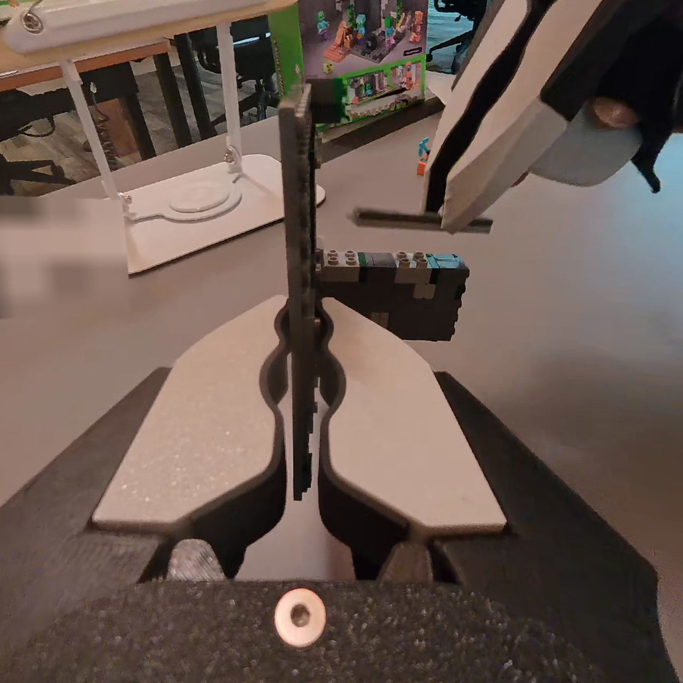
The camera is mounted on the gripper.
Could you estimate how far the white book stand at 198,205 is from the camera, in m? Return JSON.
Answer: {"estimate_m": 0.394}
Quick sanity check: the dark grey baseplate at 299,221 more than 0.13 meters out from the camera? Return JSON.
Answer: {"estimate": false}
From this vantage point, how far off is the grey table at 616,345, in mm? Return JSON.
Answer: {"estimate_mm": 269}
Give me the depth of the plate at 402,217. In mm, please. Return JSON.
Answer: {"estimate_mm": 177}
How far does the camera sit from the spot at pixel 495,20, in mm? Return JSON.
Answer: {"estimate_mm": 180}
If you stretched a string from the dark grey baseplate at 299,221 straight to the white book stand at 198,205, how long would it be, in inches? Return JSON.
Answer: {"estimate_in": 13.6}
